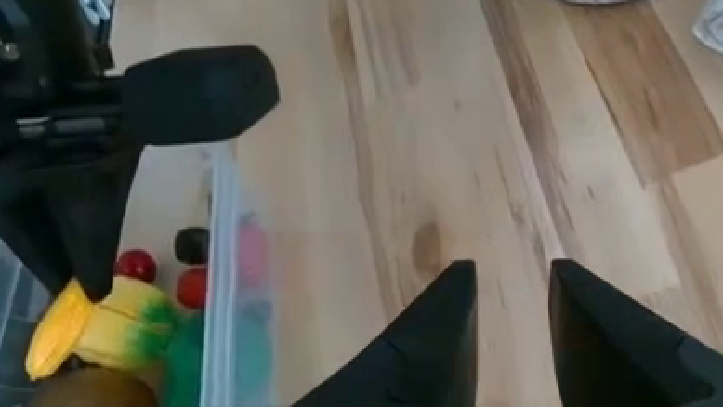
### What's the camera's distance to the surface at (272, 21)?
460 mm

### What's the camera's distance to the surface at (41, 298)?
397 mm

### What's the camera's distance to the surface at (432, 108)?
348 mm

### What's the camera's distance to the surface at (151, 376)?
326 mm

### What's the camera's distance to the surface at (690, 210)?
250 mm

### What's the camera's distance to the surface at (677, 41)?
285 mm

